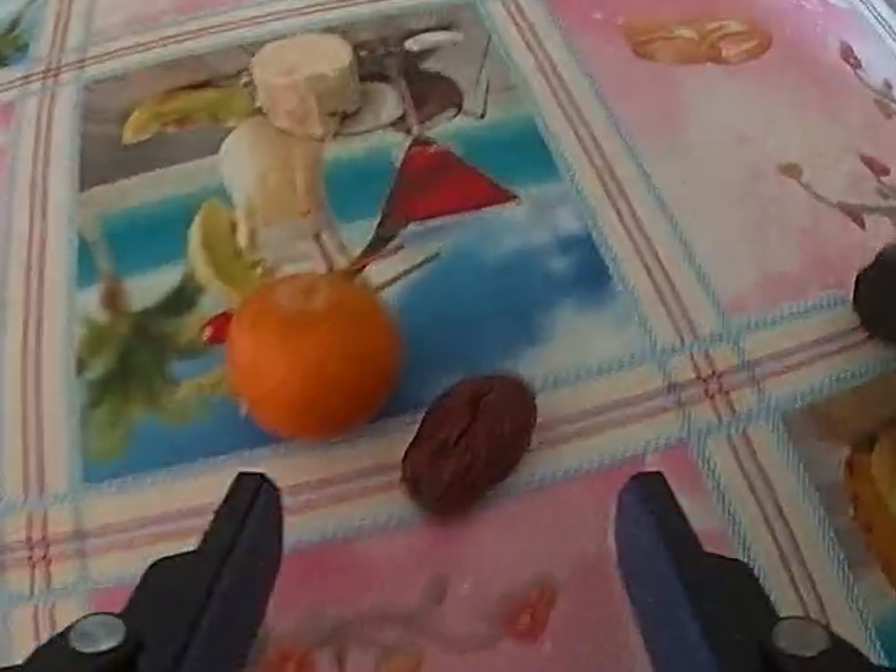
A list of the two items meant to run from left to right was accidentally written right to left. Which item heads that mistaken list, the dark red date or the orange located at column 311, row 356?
the dark red date
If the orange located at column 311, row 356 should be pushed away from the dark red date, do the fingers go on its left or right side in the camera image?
right
